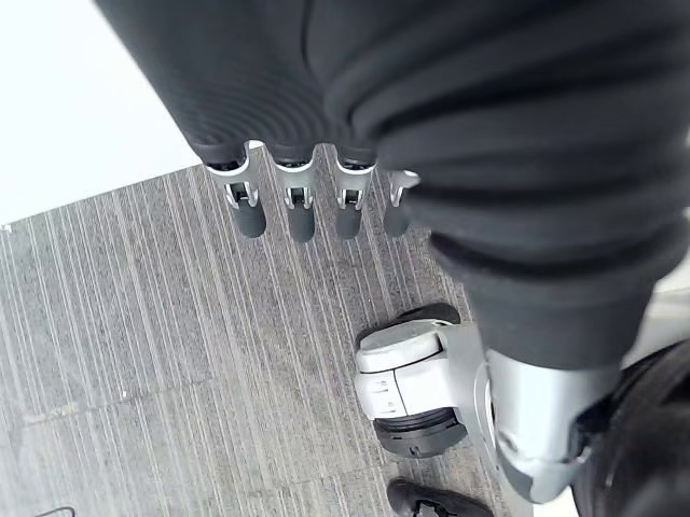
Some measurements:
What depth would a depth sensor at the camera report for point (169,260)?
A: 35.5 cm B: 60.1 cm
B

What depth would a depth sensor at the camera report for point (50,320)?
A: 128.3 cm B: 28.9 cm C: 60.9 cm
C

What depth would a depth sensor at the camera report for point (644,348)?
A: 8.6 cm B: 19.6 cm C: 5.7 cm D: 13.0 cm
D

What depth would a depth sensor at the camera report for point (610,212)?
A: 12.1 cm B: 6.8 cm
B

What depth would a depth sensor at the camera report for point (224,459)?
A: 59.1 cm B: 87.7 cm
A

